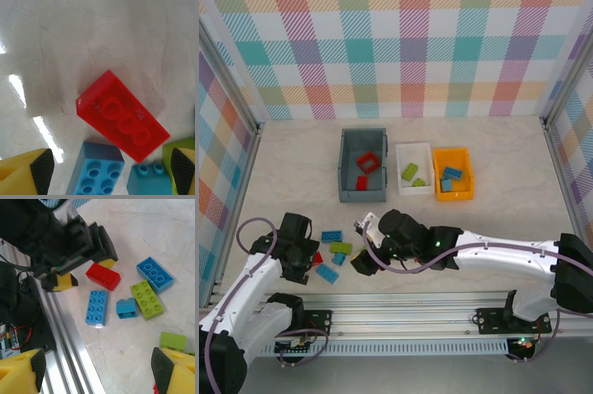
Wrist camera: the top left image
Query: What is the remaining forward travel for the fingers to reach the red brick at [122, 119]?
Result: 20 mm more.
